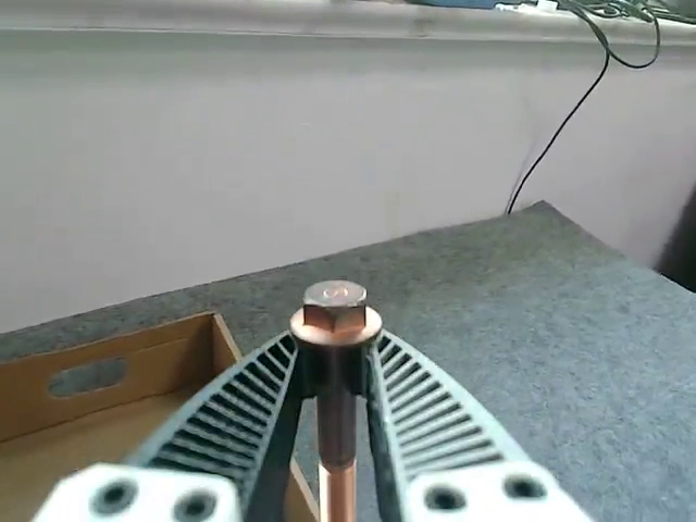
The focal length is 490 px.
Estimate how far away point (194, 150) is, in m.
0.394
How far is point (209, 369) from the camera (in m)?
0.344
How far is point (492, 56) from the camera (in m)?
0.518
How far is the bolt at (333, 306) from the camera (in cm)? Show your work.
Physical size: about 1.5 cm
Edge pixels: (302, 306), (365, 306)
Apparent size = 365 - 302 = 63 px
Distance from the camera = focal length * physical size / apparent size = 490 * 1.5 / 63 = 11.7 cm
